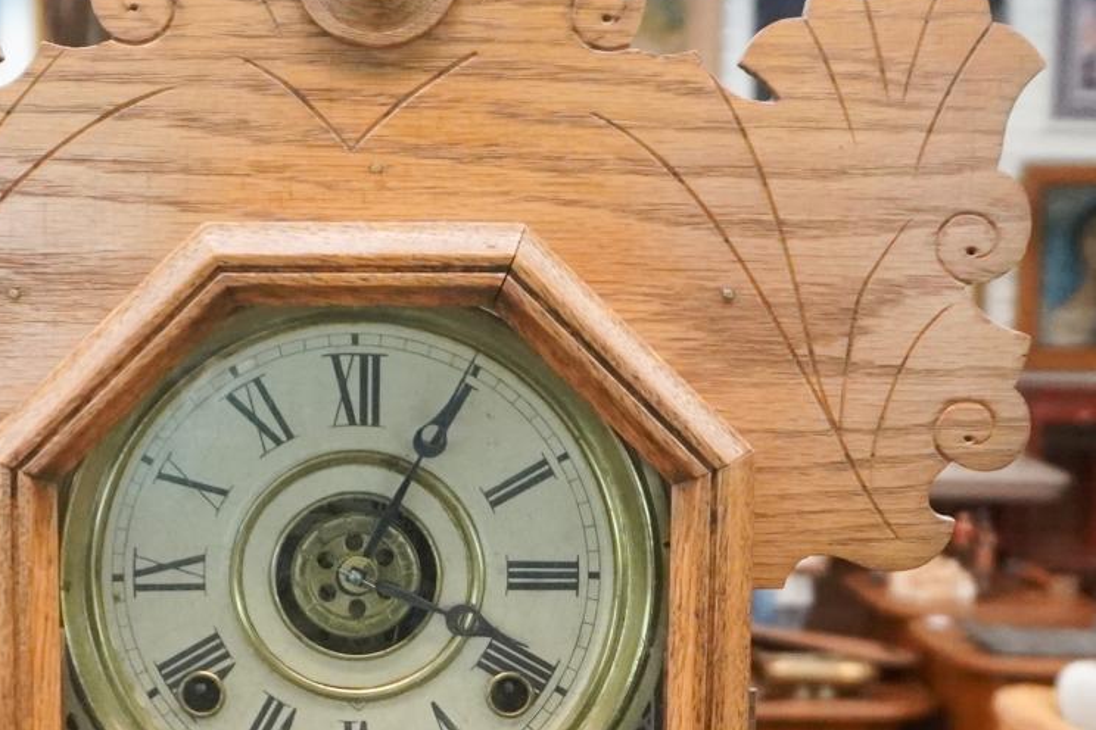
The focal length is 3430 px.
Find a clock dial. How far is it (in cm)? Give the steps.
Location: (363, 589)
Edge pixels: (67, 598), (656, 580)
Apparent size = √((656 - 67)² + (598 - 580)²) = 589 px
Actual size ≈ 15.6 cm
Depth = focal length × actual size / apparent size = 3430 × 15.6 / 589 = 90.8 cm
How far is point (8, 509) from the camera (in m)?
0.878
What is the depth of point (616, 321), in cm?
88.2
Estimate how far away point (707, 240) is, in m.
0.888
